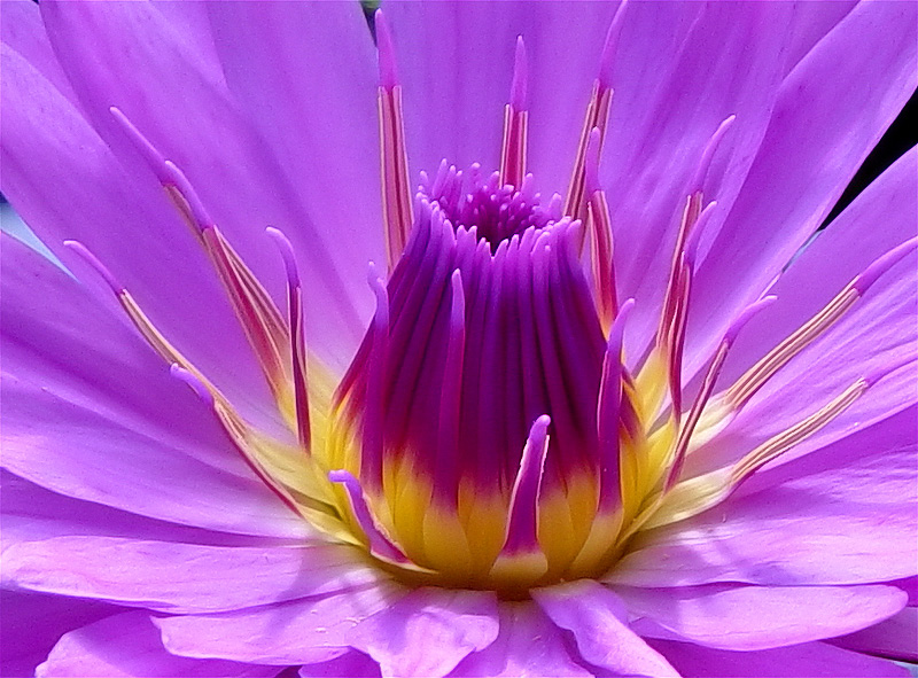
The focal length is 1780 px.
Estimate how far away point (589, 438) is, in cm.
13.1
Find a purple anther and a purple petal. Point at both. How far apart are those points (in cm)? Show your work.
Purple anther: at (611, 413), depth ~ 12.9 cm
Purple petal: at (762, 613), depth ~ 11.8 cm
Offset in the image plane ~ 1.6 cm
Depth offset = 12.9 - 11.8 = 1.1 cm
Total distance = sqrt(offset in the image plane**2 + depth offset**2) = sqrt(1.6**2 + 1.1**2) = 1.9 cm
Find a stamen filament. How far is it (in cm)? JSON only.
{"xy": [391, 149], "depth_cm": 14.7}
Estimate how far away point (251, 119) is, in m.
0.149
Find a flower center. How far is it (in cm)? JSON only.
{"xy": [477, 386], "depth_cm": 13.0}
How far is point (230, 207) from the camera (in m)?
0.148
